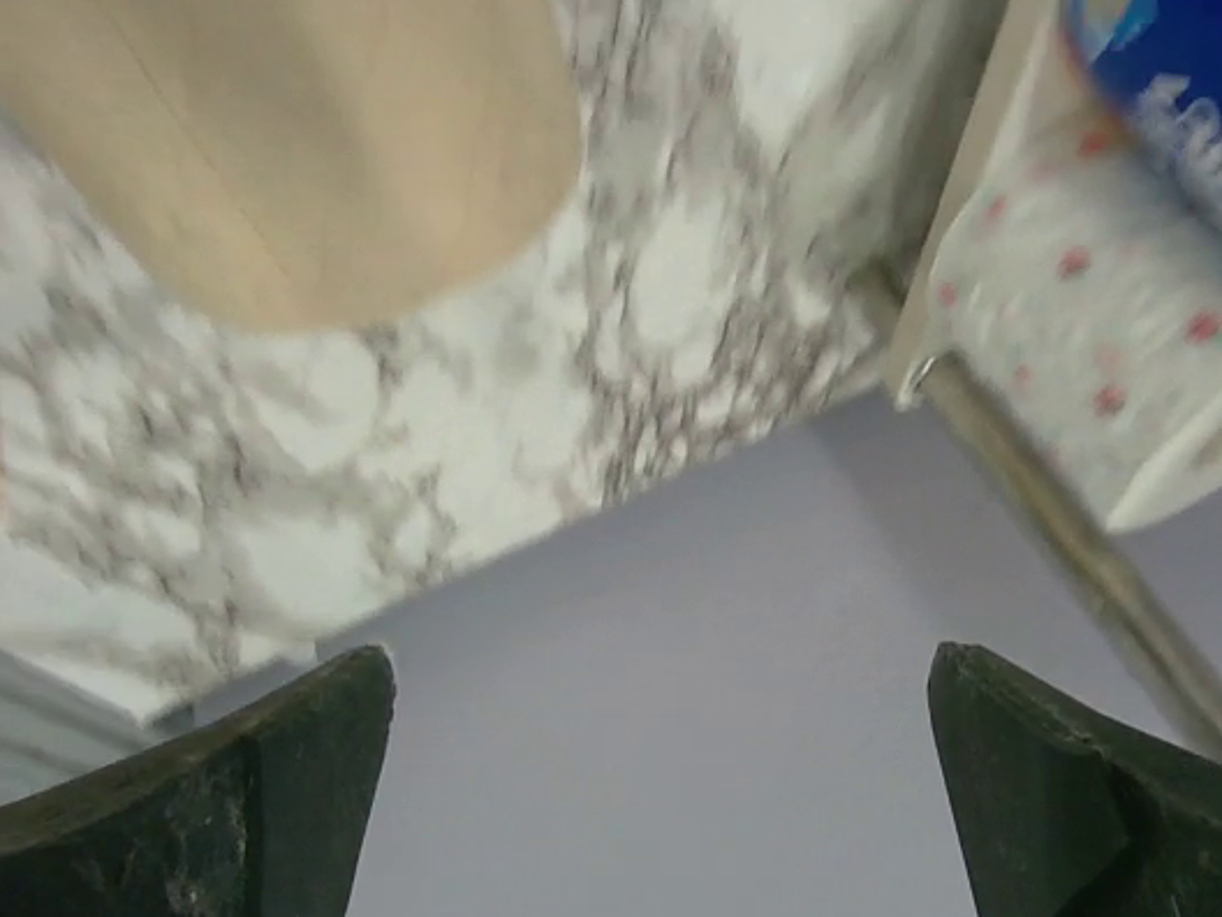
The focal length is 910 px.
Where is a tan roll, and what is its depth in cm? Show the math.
Pixel: (315, 158)
Opposite edges: (52, 158), (579, 158)
Size in pixels = 579 - 52 = 527 px
Actual size ≈ 10.9 cm
Depth = focal length * actual size / size in pixels = 910 * 10.9 / 527 = 18.8 cm
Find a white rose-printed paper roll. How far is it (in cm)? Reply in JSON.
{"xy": [1144, 346], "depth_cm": 28.6}
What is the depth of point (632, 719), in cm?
49.4
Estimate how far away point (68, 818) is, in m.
0.079
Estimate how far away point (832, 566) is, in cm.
52.4
